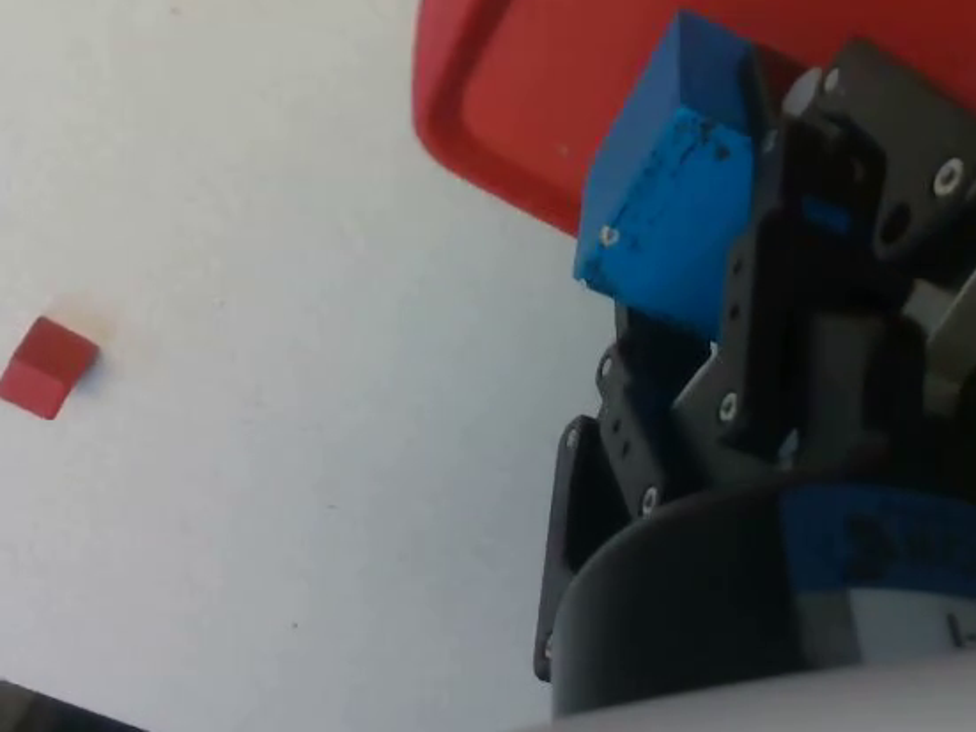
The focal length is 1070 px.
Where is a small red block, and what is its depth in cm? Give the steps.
Pixel: (54, 355)
Opposite edges: (22, 407), (69, 332)
Span in pixels = √((69 − 22)² + (407 − 332)²) = 89 px
Physical span ≈ 3.9 cm
Depth = focal length × physical span / span in pixels = 1070 × 3.9 / 89 = 46.9 cm
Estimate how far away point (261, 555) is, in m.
0.602
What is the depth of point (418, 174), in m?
0.434
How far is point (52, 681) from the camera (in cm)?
70.6
